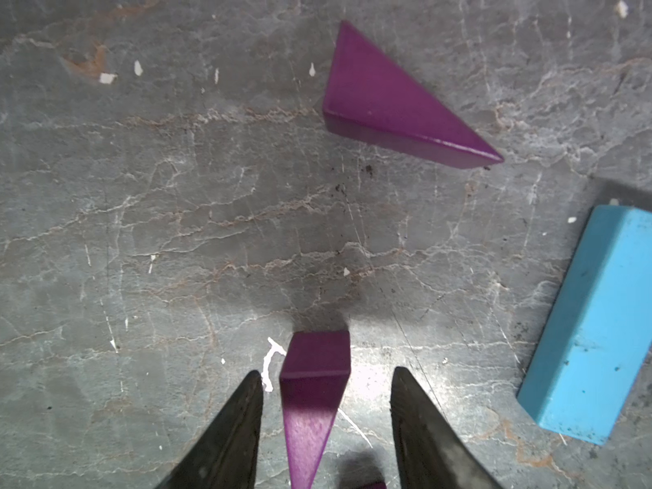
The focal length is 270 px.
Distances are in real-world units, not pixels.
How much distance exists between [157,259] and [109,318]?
37mm

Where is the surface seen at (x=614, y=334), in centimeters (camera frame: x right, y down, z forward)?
(10.8, 3.2, 10.3)

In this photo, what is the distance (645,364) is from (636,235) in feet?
0.20

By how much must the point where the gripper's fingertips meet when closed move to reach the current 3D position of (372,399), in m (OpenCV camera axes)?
(0.021, 0.020, 0.031)

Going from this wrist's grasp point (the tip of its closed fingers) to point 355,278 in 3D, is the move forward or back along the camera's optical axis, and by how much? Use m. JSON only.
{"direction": "forward", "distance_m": 0.023}

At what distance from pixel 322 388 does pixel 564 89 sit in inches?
5.52

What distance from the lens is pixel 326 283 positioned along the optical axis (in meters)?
0.12

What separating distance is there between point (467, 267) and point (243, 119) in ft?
0.36

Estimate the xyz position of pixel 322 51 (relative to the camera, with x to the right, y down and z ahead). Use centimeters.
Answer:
(-0.1, -7.2, 10.6)

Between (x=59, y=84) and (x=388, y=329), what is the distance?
172 millimetres

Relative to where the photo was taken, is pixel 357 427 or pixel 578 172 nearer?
pixel 578 172

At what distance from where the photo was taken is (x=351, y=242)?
0.385ft

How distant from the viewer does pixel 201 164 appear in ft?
0.38

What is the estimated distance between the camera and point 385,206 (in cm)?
11.4

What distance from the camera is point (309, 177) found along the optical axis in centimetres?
11.4

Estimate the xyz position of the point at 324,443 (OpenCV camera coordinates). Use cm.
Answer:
(0.0, 6.6, 9.9)

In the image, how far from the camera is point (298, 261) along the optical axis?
12.0cm

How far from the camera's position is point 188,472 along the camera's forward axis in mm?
59

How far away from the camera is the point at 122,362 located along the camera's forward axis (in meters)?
0.13

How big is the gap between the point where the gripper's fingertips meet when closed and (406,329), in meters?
0.04

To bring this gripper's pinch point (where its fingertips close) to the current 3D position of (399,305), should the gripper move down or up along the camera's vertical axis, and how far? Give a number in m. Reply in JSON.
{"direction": "up", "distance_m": 0.022}

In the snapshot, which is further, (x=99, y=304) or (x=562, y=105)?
(x=99, y=304)

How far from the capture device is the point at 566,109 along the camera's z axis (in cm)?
10.5

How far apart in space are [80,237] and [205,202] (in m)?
0.06
